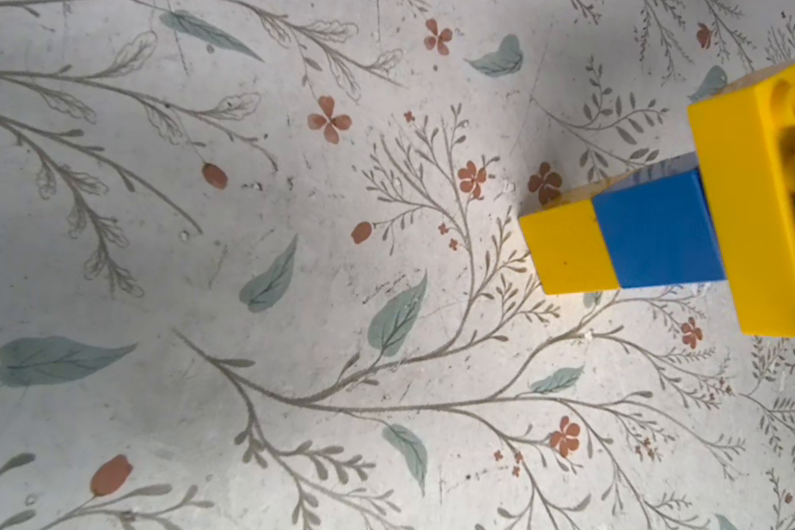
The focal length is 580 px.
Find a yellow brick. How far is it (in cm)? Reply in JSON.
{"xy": [761, 118], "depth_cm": 12.5}
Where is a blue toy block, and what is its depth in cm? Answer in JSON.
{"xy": [651, 208], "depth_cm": 16.5}
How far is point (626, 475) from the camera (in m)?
0.249
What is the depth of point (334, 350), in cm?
19.0
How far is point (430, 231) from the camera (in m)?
0.208
